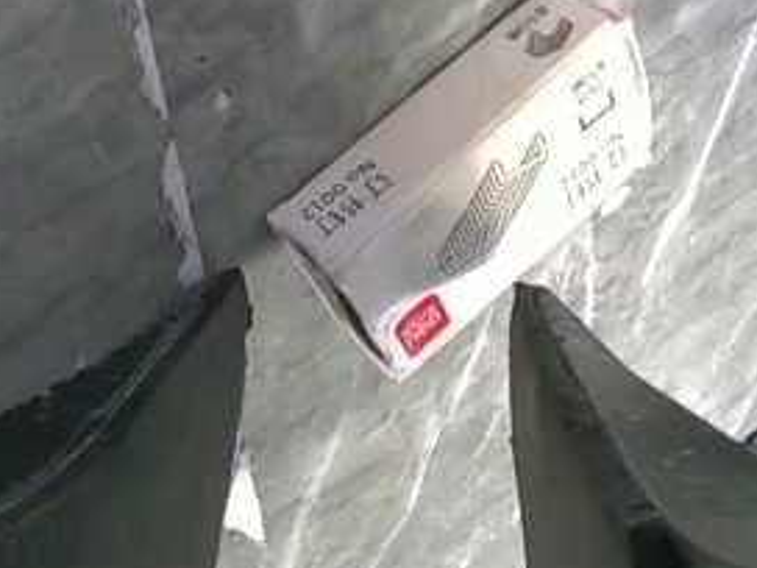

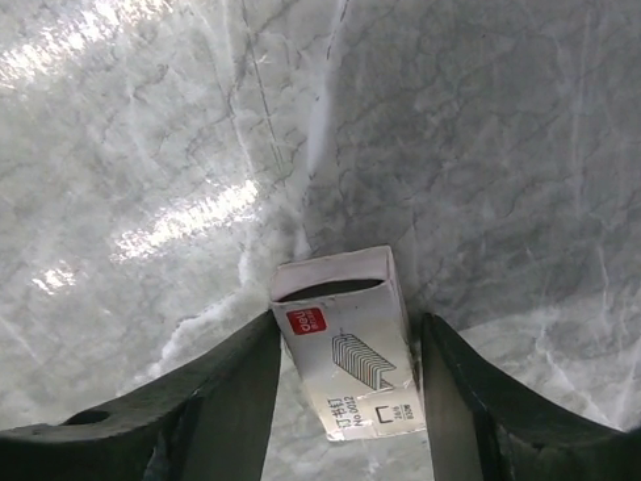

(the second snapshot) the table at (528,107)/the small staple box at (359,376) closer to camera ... table
